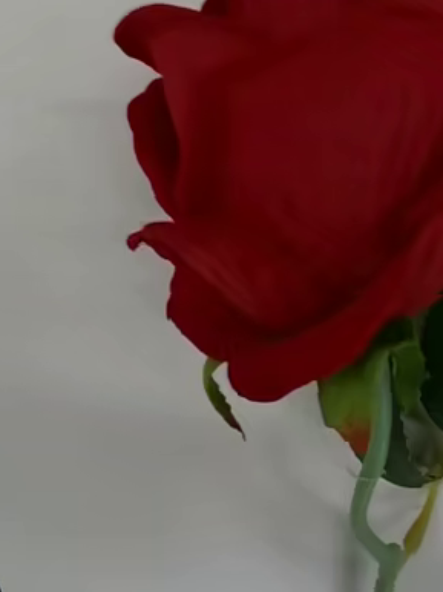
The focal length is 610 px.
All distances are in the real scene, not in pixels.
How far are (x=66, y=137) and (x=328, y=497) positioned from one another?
127 millimetres

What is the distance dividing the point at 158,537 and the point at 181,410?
0.054 metres

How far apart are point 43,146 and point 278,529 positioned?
134mm

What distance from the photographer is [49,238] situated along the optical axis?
0.577 ft

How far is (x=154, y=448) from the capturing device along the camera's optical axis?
192mm

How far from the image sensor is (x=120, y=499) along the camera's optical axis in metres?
0.205

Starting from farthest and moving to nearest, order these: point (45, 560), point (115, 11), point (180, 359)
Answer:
1. point (45, 560)
2. point (180, 359)
3. point (115, 11)

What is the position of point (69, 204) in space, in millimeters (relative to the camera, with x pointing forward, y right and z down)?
(170, -42, -26)

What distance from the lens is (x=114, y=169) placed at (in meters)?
0.162

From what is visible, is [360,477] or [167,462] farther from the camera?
[167,462]

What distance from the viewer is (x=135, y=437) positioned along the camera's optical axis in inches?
7.59

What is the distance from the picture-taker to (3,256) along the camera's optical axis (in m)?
0.183

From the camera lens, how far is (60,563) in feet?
0.744

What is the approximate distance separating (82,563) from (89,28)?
182mm

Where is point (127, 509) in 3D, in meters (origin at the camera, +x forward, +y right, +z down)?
(0.206, -0.032, 0.073)

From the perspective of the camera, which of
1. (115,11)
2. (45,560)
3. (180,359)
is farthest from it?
(45,560)

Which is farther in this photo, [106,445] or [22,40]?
[106,445]

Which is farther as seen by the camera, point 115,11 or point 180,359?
point 180,359

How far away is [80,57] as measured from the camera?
0.504ft

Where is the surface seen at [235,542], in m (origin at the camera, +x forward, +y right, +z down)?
(0.196, 0.005, 0.080)

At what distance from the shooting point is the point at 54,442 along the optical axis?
205 millimetres

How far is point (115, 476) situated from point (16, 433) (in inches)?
1.52

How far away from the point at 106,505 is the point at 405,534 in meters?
0.099
